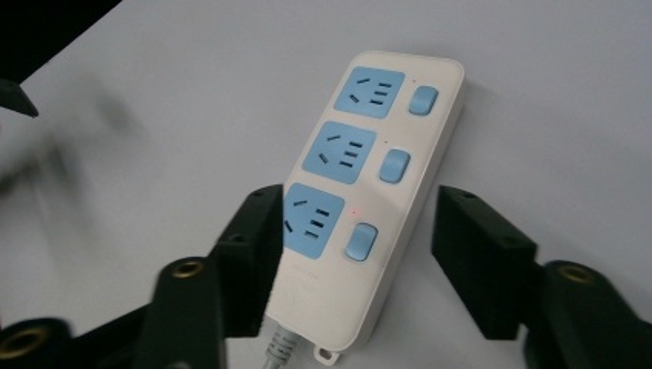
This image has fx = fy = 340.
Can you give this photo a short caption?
Power strip between black gripper fingers

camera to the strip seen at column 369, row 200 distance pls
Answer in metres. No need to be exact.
0.17

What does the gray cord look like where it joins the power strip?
It has a ridged, segmented sleeve where it meets the strip.

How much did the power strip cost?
I can't tell the price of the power strip from this photo.

